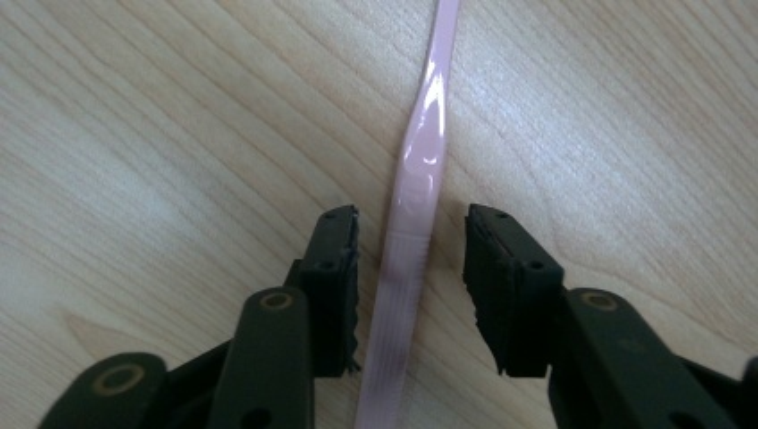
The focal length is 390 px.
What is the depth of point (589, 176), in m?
0.11
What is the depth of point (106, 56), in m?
0.11
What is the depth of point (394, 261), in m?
0.12
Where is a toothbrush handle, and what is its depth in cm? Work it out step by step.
Position in the image: (428, 117)
Edge pixels: (390, 211), (433, 219)
Size in pixels = √((433 − 390)² + (219 − 211)²) = 44 px
Actual size ≈ 1.3 cm
Distance = focal length × actual size ÷ size in pixels = 390 × 1.3 ÷ 44 = 11.5 cm
